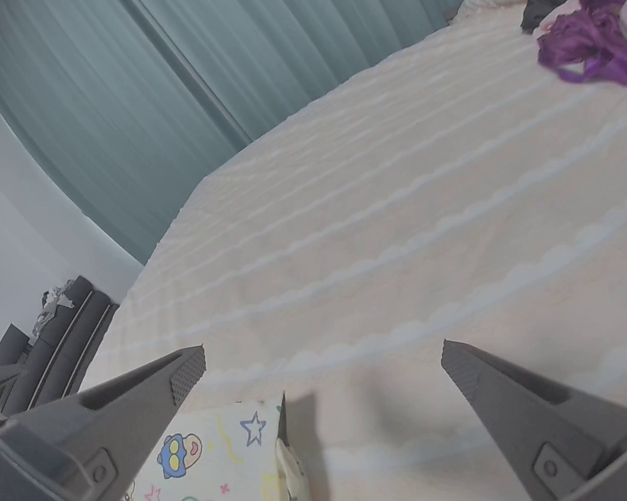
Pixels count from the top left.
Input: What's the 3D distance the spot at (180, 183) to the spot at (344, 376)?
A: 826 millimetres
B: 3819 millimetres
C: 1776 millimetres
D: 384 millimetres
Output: C: 1776 millimetres
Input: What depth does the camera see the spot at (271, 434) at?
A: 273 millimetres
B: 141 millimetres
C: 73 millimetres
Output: B: 141 millimetres
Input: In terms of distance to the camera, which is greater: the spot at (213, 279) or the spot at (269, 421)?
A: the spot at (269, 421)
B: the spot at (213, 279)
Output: B: the spot at (213, 279)
